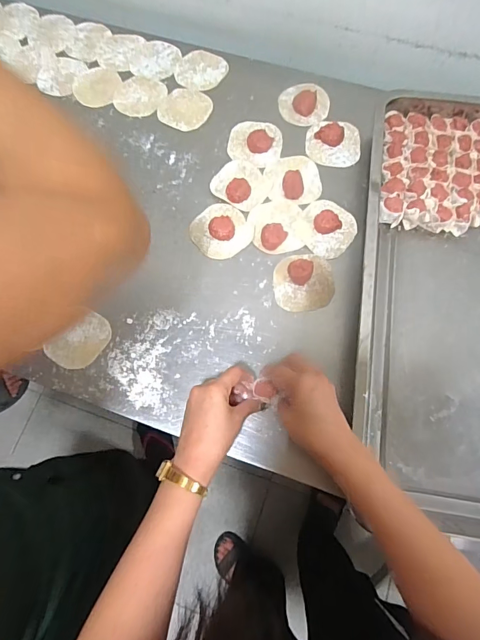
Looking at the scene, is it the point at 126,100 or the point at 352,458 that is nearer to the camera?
the point at 352,458

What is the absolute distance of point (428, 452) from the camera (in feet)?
1.562

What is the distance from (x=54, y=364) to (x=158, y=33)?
57.4cm

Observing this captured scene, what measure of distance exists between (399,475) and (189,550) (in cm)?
86.5

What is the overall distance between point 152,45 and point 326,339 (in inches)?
22.66

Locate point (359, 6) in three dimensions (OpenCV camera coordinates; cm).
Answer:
(17.8, -46.9, 59.9)

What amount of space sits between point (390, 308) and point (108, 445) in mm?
984

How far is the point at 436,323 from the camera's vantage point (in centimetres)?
52.4

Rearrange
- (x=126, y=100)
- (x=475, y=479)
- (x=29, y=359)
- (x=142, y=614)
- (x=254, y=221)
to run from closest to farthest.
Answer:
1. (x=142, y=614)
2. (x=475, y=479)
3. (x=29, y=359)
4. (x=254, y=221)
5. (x=126, y=100)

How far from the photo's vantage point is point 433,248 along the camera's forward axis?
55.9cm

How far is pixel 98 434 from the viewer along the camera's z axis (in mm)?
1213

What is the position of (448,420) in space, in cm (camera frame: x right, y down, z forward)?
(25.3, 12.2, 48.6)

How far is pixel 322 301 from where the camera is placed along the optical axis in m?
0.540

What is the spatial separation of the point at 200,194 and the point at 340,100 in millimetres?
276

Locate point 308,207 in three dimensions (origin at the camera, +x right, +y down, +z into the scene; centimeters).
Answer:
(9.8, -16.1, 57.7)

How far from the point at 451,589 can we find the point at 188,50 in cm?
79.8

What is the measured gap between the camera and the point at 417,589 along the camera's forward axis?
0.321 meters

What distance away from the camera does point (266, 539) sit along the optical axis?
3.789 feet

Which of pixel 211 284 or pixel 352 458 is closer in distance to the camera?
pixel 352 458

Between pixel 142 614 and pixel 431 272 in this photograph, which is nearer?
pixel 142 614

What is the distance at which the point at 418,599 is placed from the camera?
318mm

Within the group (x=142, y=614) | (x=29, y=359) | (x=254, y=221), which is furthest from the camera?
(x=254, y=221)

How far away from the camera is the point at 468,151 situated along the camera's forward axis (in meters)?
0.562
